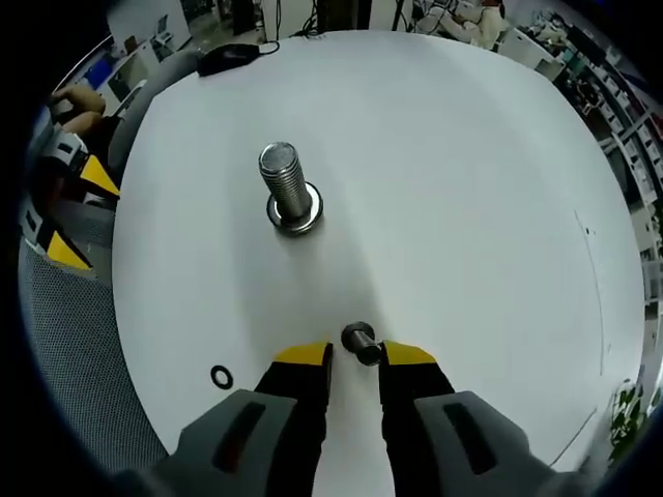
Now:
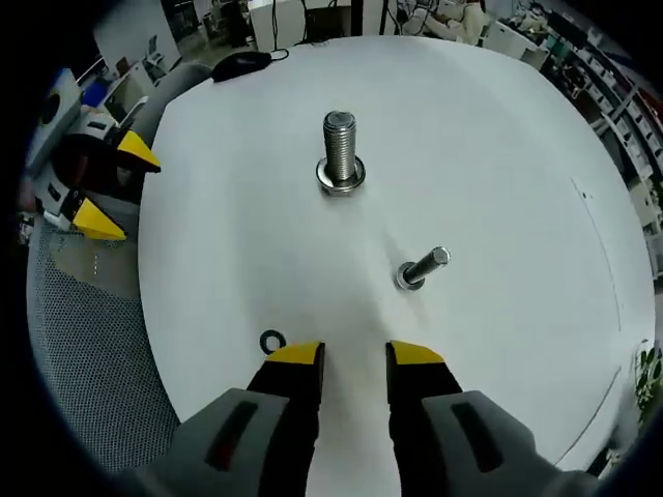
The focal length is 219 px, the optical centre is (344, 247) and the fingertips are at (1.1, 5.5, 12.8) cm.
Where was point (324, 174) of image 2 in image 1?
[276, 210]
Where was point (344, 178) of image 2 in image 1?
[297, 216]
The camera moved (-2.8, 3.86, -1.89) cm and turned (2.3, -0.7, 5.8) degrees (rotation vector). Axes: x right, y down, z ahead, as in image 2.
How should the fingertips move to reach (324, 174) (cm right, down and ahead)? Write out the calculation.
Match in image 1: (276, 210)
Lens distortion: small
Corrected for the turn = (276, 210) rotated by (-2.3, 0.7, -5.8) degrees = (276, 226)
Shift in y = 226 − 174 = 52 px
Pixels from centre = 226 − 247 = -21 px
Depth = (focal length × move down − pixels from centre × move ahead) ÷ shift = (219 × 3.86 − (-21) × (-1.89)) ÷ 52 = (845.34 − 39.69) ÷ 52 = 805.65 ÷ 52 = 15.5 cm
Right of the camera ≈ -1.5 cm
Down from the camera ≈ -5.4 cm
Offset = (right, down, depth) − fingertips = (-1.5, -5.4, 15.5) − (1.1, 5.5, 12.8) = (-2.6, -10.9, 2.7) cm
If I closed now, would that point be between the fingertips? no
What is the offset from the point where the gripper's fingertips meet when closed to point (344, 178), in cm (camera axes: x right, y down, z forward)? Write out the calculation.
Match in image 1: (297, 216)
Lens distortion: small
Corrected for the turn = (297, 216) rotated by (-2.3, 0.7, -5.8) degrees = (298, 230)
Shift in y = 230 − 178 = 52 px
Pixels from centre = 230 − 247 = -17 px
Depth = (focal length × move down − pixels from centre × move ahead) ÷ shift = (219 × 3.86 − (-17) × (-1.89)) ÷ 52 = (845.34 − 32.13) ÷ 52 = 813.21 ÷ 52 = 15.6 cm
Right of the camera ≈ 0.0 cm
Down from the camera ≈ -5.1 cm
Offset = (right, down, depth) − fingertips = (0.0, -5.1, 15.6) − (1.1, 5.5, 12.8) = (-1.1, -10.6, 2.8) cm
If I closed now, would that point be between the fingertips? no
